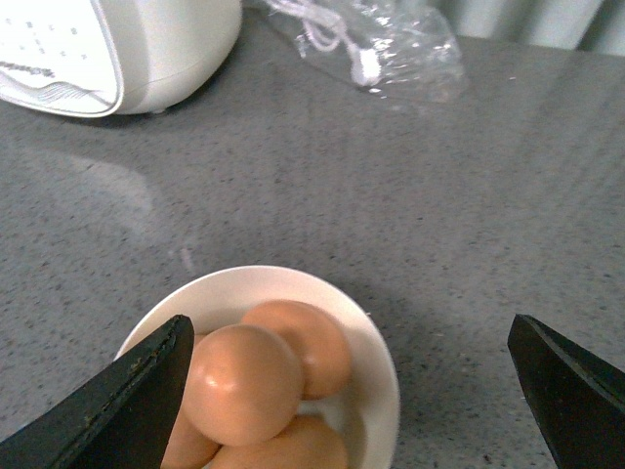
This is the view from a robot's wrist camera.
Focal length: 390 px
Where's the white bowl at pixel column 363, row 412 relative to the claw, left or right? right
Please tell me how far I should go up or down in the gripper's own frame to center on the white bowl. down by 0.077 meters
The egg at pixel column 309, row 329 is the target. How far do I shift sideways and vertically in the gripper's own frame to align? left by 0.010 meters, down by 0.052 meters
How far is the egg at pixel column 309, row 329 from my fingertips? 0.076 meters
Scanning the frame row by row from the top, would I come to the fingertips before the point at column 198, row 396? yes
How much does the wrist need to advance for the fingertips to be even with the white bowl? 0.031 meters
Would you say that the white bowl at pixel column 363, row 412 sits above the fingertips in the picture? no
